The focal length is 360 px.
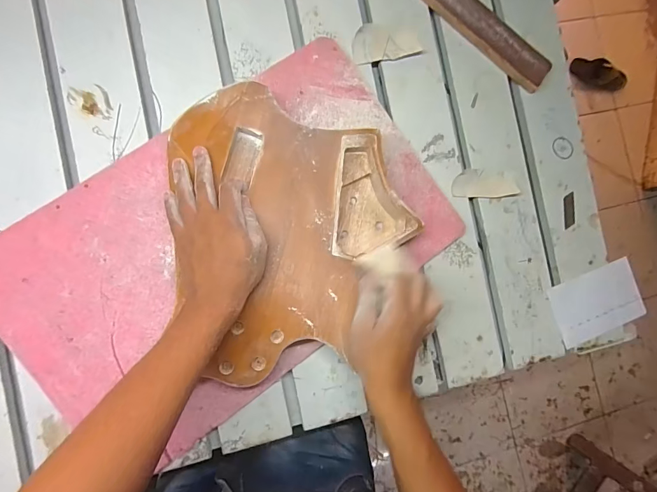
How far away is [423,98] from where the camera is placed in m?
0.52

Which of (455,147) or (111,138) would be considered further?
(455,147)

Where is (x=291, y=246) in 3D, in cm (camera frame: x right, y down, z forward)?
(-4.3, 0.1, 42.6)

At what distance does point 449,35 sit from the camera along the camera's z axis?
0.52 meters

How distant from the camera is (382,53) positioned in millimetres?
508

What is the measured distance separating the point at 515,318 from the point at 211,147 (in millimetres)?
480

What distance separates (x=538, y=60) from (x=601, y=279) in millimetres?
339

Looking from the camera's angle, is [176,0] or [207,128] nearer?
[207,128]

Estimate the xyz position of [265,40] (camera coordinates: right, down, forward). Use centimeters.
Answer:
(-8.6, -27.9, 48.7)

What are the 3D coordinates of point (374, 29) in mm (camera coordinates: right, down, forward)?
(64, -306, 507)

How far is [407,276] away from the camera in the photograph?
0.39m

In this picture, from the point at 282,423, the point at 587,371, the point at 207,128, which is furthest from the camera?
the point at 587,371

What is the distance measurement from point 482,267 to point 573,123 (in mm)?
267

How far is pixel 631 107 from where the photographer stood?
146.9cm

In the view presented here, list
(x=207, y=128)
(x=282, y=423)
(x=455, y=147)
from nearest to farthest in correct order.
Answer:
1. (x=207, y=128)
2. (x=282, y=423)
3. (x=455, y=147)

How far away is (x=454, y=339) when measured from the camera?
0.51 meters

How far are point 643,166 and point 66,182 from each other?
6.329 feet

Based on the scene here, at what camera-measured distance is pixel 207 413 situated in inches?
17.45

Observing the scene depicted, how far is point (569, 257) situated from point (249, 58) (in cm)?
54.5

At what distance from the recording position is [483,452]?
1334mm

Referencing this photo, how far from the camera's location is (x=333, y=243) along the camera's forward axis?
0.44 m

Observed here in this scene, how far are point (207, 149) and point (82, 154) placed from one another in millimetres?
164

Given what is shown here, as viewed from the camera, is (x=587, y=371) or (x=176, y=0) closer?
(x=176, y=0)
